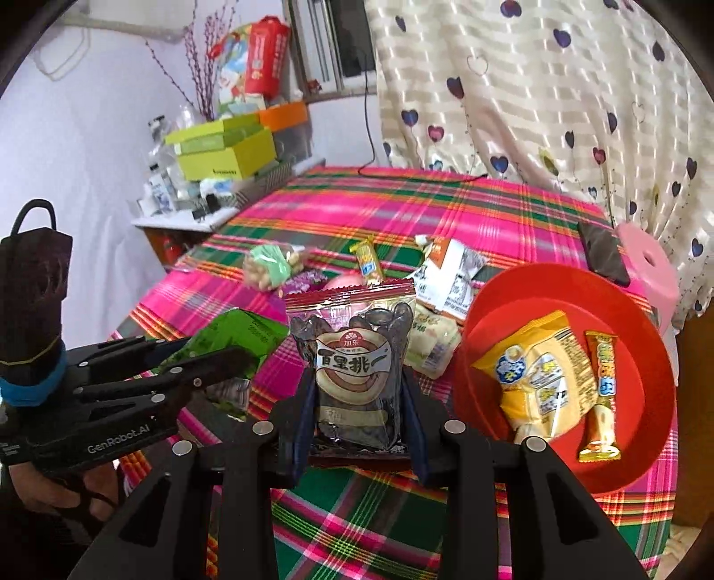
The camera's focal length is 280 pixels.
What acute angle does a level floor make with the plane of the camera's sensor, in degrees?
49
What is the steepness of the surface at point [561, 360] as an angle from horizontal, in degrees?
11
